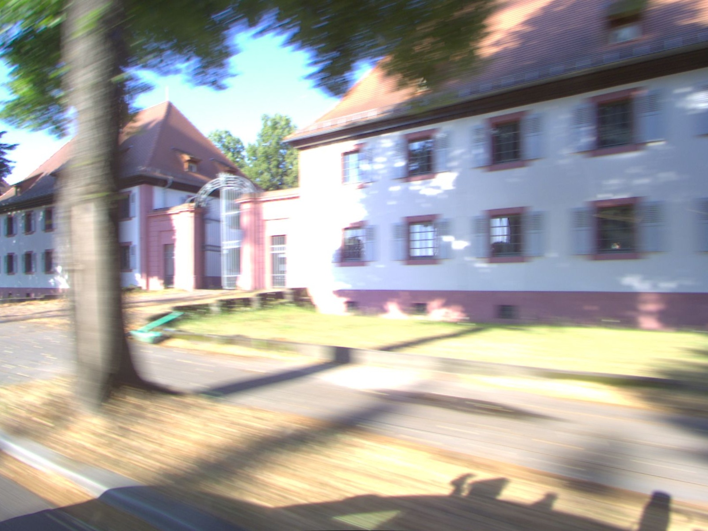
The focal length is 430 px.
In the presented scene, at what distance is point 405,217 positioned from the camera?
53.4 ft

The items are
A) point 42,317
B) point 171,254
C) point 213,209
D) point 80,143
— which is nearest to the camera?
point 80,143

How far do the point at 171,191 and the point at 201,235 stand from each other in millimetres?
4801

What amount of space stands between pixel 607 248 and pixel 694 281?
223 cm

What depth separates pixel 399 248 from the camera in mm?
16353

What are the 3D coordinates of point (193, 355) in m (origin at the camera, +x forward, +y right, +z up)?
(7.57, -2.81, -1.51)

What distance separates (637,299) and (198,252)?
19856 millimetres

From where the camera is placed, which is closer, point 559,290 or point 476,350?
point 476,350

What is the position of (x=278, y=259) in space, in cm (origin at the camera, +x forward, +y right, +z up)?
(2094, -362, 29)

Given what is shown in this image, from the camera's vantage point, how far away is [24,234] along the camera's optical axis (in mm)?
33734

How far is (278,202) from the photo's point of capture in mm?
20067

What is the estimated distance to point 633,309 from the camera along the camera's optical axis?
40.5ft

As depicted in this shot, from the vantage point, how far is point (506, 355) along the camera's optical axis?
24.4 ft

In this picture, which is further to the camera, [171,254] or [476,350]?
[171,254]

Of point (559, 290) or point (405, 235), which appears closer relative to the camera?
point (559, 290)

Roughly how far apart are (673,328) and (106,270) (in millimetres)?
13587

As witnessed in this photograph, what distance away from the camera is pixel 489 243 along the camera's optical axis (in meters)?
14.6

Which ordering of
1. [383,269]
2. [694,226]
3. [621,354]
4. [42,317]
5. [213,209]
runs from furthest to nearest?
1. [213,209]
2. [383,269]
3. [42,317]
4. [694,226]
5. [621,354]

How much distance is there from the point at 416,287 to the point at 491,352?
8.51 m

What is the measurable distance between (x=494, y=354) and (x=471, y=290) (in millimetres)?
7688

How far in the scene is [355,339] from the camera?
908 centimetres

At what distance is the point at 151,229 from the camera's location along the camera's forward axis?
25265 millimetres

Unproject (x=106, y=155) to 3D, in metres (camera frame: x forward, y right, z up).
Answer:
(4.13, -2.34, 0.99)
